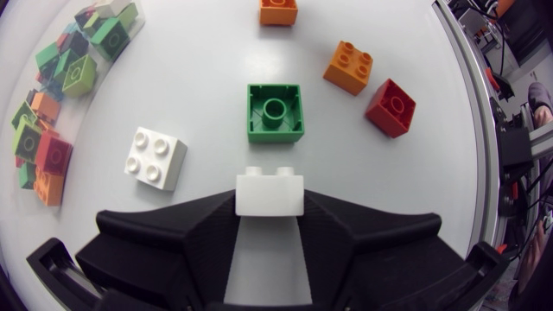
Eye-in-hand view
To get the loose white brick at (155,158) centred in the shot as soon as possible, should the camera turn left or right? left
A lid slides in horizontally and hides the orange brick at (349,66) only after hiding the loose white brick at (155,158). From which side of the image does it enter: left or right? left
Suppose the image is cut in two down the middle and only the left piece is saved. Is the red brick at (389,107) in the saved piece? no
